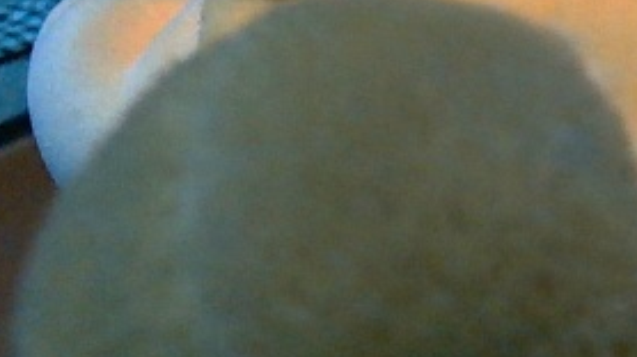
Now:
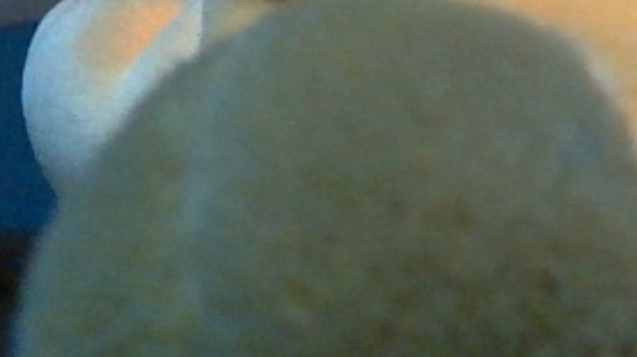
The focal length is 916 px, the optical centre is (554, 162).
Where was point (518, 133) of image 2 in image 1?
moved
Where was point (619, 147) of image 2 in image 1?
moved
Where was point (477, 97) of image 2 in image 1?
moved
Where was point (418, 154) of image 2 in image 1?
moved
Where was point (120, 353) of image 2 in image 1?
on the gripper
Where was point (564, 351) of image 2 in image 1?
moved
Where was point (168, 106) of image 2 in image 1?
on the gripper
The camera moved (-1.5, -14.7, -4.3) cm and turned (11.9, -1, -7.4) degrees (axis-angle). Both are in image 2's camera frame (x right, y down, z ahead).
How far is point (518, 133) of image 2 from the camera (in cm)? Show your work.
Same point in image 1: it moved, so can't triangulate
Depth by eye: about 5.7 cm
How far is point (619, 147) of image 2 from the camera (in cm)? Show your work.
Same point in image 1: it moved, so can't triangulate
Depth by eye: about 6.1 cm
